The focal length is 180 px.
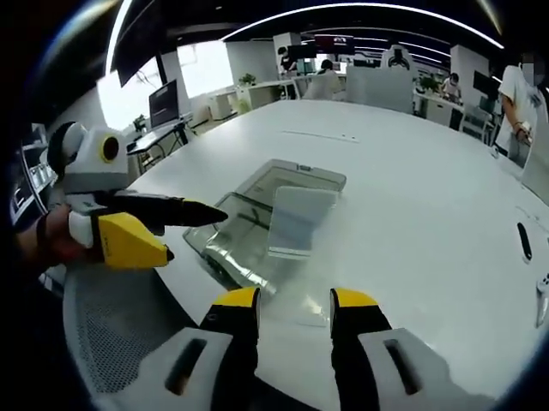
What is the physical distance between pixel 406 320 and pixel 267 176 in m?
0.33

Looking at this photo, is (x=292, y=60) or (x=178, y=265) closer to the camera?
(x=178, y=265)

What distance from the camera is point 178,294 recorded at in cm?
21.5

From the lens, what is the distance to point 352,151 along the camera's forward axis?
18.06 inches

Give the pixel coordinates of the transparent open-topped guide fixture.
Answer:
(250, 227)

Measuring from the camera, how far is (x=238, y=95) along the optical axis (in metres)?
3.54

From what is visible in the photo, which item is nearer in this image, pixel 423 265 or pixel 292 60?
pixel 423 265

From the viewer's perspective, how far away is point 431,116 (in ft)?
5.71

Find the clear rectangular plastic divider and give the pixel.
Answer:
(296, 221)

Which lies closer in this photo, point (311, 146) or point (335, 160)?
point (335, 160)

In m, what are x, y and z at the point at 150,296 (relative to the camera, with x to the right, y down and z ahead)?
(-0.225, 0.141, 0.200)

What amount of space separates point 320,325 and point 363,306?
0.13m

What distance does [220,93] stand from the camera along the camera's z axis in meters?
3.76

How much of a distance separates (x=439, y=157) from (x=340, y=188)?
0.42m

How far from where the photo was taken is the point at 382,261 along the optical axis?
0.22 metres

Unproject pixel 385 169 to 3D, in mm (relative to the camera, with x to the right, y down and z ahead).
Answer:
(225, -93, 377)

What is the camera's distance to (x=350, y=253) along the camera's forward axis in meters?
0.24

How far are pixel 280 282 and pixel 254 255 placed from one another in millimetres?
60

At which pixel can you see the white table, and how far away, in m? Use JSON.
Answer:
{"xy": [412, 180], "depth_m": 0.340}

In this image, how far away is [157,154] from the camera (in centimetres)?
253.9
